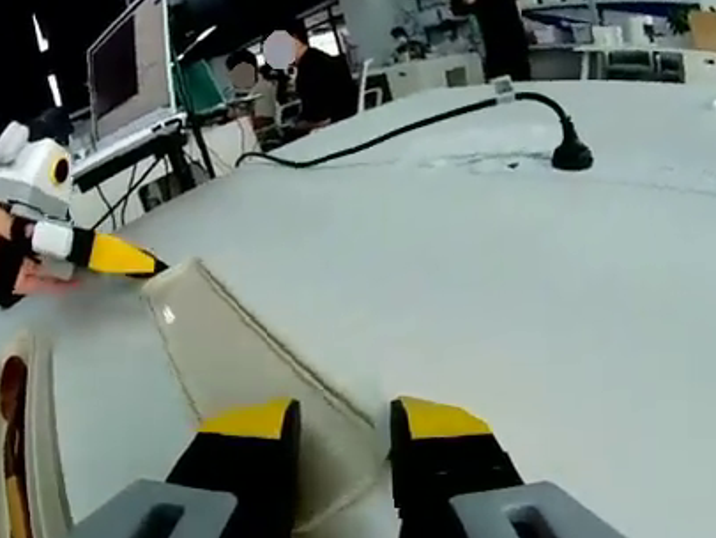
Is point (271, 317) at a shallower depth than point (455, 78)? yep
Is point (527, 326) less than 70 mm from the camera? nope
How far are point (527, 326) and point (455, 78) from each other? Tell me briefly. They're about 3580 mm apart.
